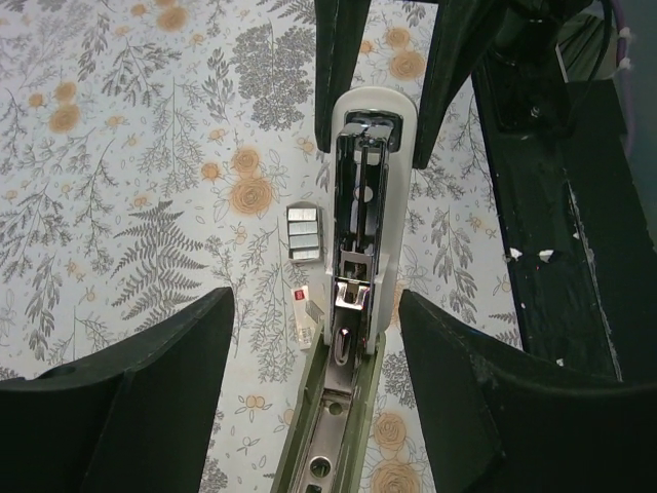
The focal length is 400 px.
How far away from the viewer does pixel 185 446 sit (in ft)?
0.320

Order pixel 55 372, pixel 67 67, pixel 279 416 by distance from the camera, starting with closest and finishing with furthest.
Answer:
pixel 55 372
pixel 279 416
pixel 67 67

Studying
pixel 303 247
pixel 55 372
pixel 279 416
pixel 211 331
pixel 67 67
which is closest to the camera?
pixel 55 372

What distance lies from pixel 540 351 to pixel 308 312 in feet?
0.637

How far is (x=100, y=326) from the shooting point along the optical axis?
0.385 metres

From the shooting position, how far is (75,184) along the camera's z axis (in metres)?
0.442

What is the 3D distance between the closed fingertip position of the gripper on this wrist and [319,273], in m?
0.224

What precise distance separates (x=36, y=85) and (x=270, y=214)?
1.193ft

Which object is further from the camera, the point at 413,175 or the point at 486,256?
the point at 413,175

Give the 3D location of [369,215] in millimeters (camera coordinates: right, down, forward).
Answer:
(16, -12, 135)

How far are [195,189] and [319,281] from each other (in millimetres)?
166

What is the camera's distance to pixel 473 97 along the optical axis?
0.411m

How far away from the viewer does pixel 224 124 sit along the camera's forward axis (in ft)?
1.445

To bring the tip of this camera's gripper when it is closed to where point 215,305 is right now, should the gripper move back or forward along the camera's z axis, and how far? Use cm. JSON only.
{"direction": "back", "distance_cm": 2.5}

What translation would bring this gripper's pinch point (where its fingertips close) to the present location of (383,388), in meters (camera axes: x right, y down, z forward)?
(0.054, 0.097, 0.185)

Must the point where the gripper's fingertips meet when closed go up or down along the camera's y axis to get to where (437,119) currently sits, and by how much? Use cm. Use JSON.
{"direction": "up", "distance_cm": 6.1}

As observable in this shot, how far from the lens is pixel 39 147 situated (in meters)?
0.466

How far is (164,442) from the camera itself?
0.085 meters

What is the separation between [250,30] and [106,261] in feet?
1.032

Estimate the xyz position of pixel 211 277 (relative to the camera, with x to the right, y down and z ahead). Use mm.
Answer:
(-104, 26, 386)

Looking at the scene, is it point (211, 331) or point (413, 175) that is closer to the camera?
point (211, 331)

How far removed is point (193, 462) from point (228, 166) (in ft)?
1.163

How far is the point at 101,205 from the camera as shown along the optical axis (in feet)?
1.405

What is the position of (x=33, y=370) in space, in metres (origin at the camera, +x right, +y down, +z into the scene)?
(-0.274, 0.115, 0.380)

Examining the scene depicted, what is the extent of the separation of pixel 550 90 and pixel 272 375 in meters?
0.383

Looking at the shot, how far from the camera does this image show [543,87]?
1.307ft

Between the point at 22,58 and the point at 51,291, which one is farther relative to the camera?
the point at 22,58
